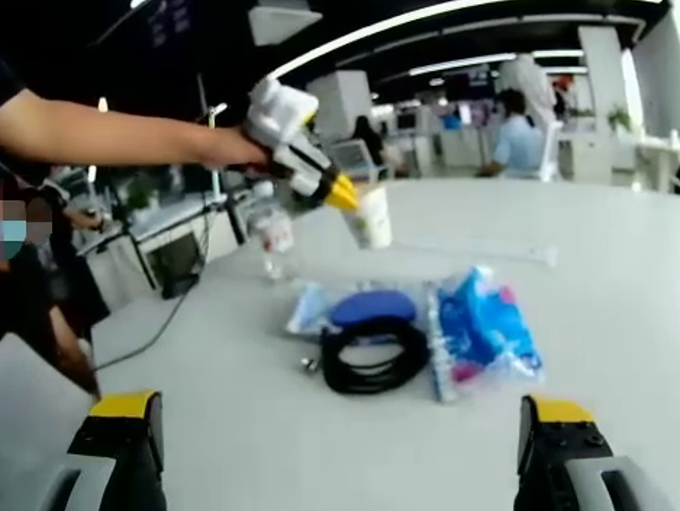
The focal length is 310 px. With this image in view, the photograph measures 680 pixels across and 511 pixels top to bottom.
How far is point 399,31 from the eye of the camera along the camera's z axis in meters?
4.228

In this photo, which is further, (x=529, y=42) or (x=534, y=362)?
(x=529, y=42)

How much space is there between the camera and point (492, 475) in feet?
0.511

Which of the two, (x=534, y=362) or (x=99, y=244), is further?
(x=99, y=244)

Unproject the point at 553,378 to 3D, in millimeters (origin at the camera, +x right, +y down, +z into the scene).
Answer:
(196, 111, 215)

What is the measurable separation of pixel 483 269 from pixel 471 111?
11.235ft

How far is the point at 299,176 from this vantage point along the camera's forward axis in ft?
1.182

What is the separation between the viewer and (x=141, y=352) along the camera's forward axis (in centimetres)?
40.6

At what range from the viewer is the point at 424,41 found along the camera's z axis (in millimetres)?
4398

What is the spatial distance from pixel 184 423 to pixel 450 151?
480.9 cm

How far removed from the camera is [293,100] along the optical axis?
1.039 ft

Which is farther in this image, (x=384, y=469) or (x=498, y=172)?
(x=498, y=172)

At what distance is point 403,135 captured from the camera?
3.544 metres

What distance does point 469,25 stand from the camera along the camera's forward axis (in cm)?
360.5

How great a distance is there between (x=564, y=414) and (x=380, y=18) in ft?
15.505

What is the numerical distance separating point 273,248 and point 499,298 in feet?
1.166

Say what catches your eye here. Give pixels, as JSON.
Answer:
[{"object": "cable", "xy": [367, 352]}]

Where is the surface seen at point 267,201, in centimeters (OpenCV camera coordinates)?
(-12.1, -9.1, 49.7)
